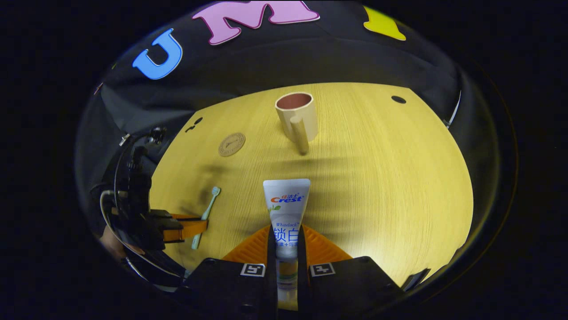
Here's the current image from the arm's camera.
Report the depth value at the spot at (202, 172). 36.2 centimeters
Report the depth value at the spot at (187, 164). 41.2 centimeters
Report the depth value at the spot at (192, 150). 45.2 centimeters
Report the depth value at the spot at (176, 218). 20.0 centimeters
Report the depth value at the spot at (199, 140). 47.5 centimeters
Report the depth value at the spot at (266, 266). 6.9 centimeters
